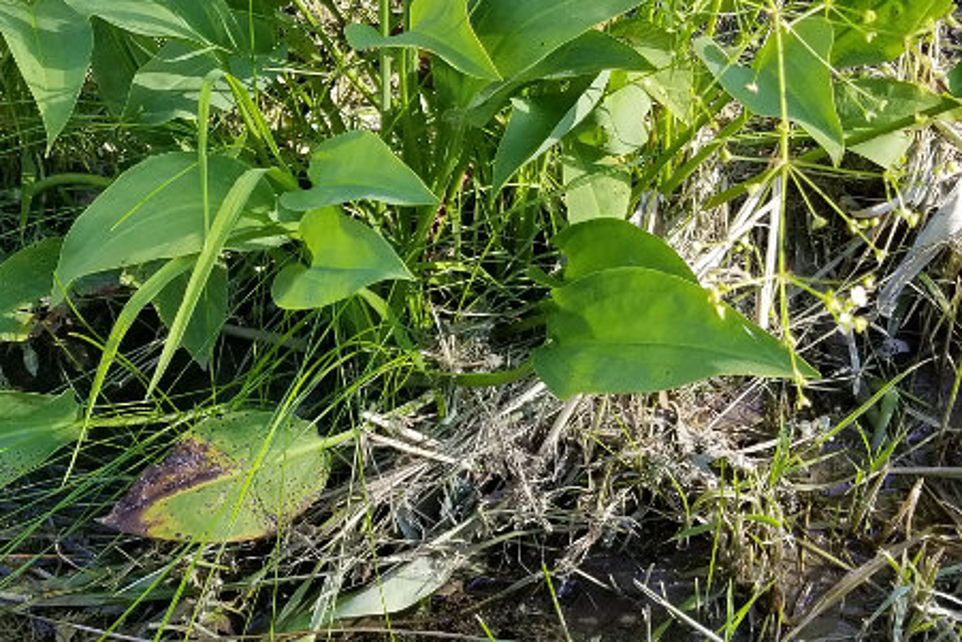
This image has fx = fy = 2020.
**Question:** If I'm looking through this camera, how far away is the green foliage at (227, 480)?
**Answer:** 3.9 feet.

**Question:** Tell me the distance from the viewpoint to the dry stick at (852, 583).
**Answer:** The dry stick at (852, 583) sits about 4.0 feet away.

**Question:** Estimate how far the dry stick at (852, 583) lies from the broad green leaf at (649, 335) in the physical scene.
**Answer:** They're about 0.7 feet apart.

